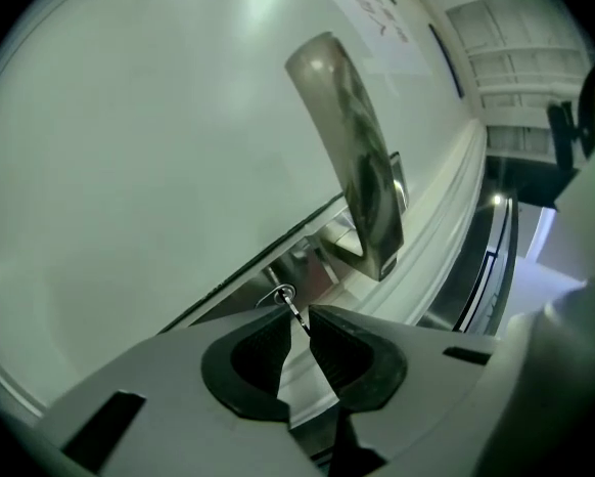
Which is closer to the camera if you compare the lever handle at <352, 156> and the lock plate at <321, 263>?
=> the lever handle
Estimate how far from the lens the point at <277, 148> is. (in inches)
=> 3.8 in
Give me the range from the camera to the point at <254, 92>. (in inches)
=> 3.0 in
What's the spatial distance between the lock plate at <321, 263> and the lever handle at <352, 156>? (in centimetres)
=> 8.8 cm
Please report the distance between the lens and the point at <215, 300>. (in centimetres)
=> 10.1 cm
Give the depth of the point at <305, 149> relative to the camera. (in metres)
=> 0.103 m
